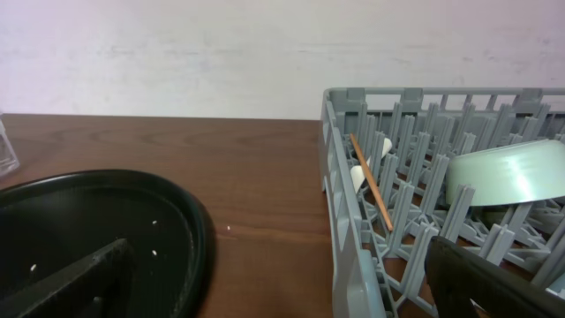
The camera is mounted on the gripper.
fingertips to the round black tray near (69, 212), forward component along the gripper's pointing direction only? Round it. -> 23 centimetres
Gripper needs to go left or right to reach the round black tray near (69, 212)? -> Left
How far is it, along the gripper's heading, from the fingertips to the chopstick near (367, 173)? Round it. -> 25 centimetres
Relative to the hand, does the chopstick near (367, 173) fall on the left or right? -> Right
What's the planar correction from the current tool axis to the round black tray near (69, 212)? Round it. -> Left: 27 centimetres / down: 15 centimetres
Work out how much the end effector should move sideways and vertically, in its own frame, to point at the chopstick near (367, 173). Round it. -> Right: 11 centimetres / down: 10 centimetres
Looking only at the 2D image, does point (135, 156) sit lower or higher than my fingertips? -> Higher
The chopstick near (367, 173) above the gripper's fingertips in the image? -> Yes
